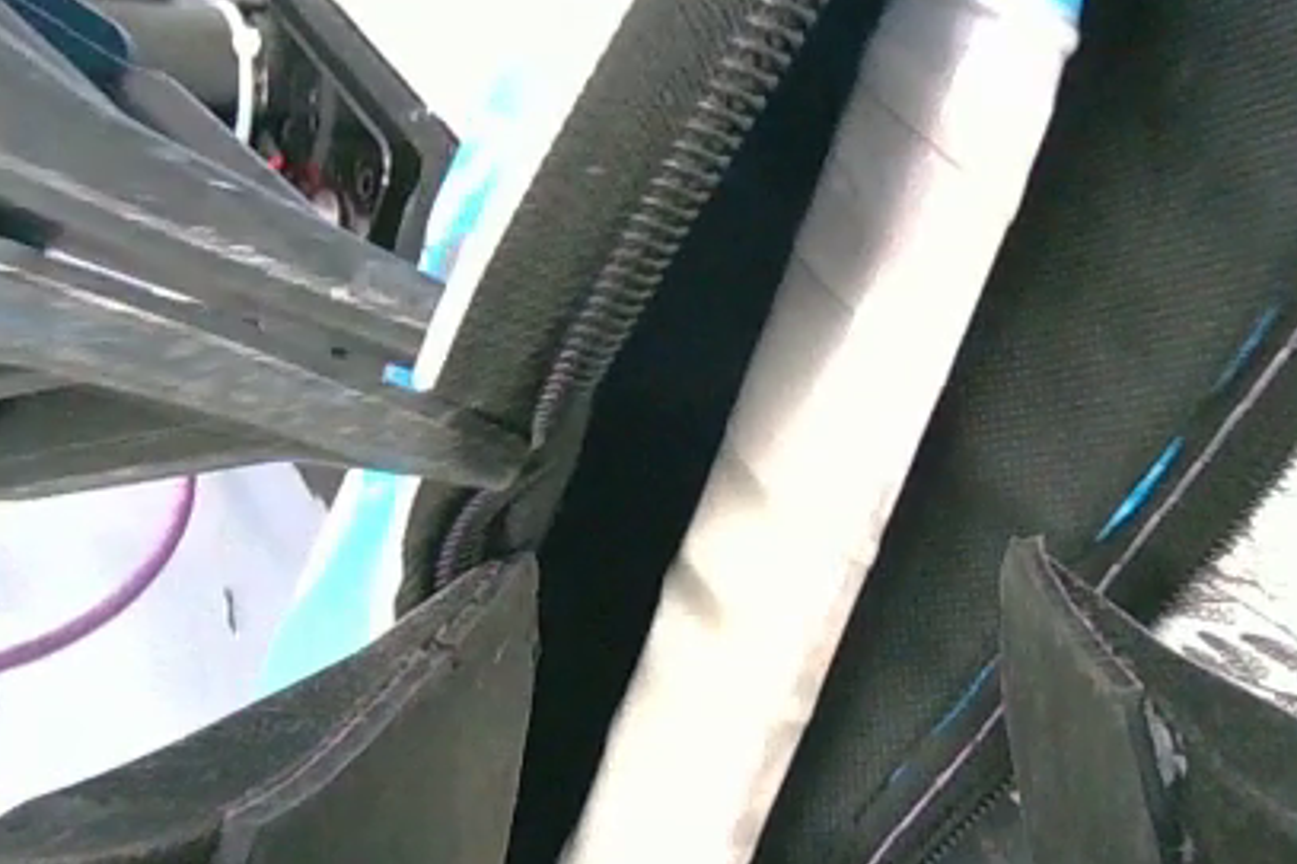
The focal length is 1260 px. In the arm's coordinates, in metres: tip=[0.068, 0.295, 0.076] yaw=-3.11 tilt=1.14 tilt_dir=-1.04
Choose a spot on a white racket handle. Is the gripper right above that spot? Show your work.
White racket handle: at (944, 125)
Where the gripper would land: (789, 584)
Offset right in the image ≈ 0.026 m
Offset up in the image ≈ 0.051 m
Image right, in the arm's axes = (cos(yaw), sin(yaw)) = (cos(-3.11), sin(-3.11)) = (-1.000, -0.032)
Image up, in the arm's axes = (-sin(yaw), cos(yaw)) = (0.032, -1.000)
Move = offset right · image right + offset up · image up = 0.026 · (-1.000, -0.032) + 0.051 · (0.032, -1.000) = (-0.024, -0.052) m
Goal = tip + move = (0.068, 0.295) + (-0.024, -0.052) = (0.044, 0.243) m
Length of the move = √((-0.024)² + (-0.052)²) = 0.057 m
Lined up (within 0.02 m)? 0.057 ≥ 0.02, so no
